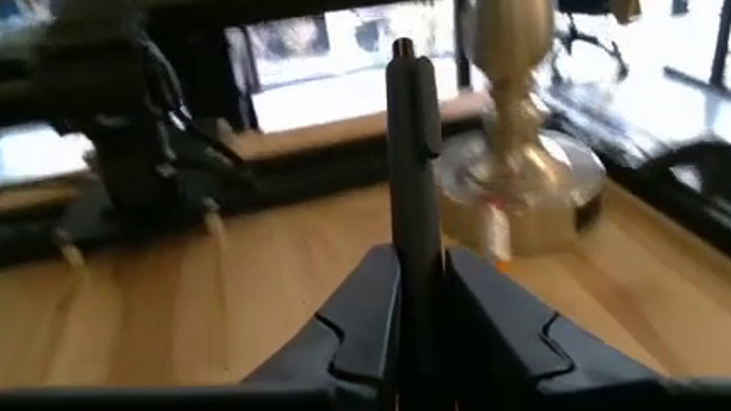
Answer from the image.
> Guess how far the dark pen located at <409, 123> is from the lens. Report lengths in inches.
4 inches
> Between the surface at <123, 343> and the surface at <546, 364>, what's the distance in inches?
13 inches
> Which is closest to the camera between the surface at <108, 251> and the surface at <523, 45>?
The surface at <523, 45>
